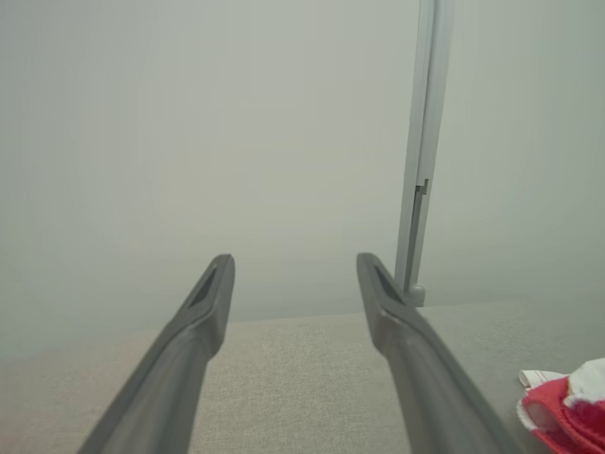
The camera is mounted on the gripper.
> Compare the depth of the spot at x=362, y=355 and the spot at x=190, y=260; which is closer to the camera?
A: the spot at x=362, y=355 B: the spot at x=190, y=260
A
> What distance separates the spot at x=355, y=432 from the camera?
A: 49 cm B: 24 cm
B
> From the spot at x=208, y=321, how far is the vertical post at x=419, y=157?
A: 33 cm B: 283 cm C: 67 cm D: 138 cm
C
